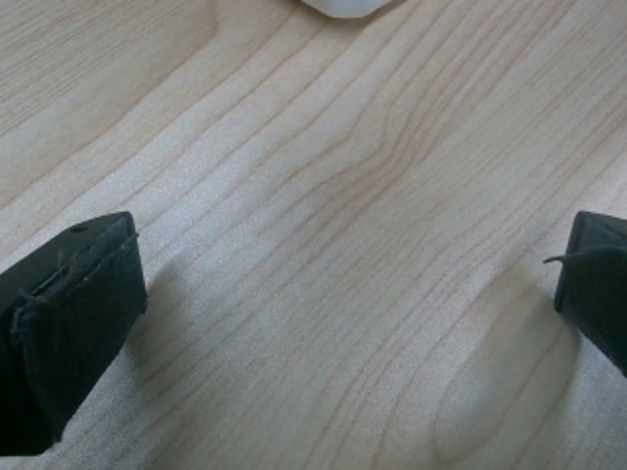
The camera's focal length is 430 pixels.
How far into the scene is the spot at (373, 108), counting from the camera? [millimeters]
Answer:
121 millimeters from the camera.
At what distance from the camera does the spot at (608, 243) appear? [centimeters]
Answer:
I'd estimate 7.3 centimeters.
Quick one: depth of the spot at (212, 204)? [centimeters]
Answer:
Around 11.0 centimeters.
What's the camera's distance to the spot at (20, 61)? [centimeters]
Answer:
That's 12.9 centimeters.
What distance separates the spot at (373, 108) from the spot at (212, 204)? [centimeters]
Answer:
About 5.3 centimeters apart.
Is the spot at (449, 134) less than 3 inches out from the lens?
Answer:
no
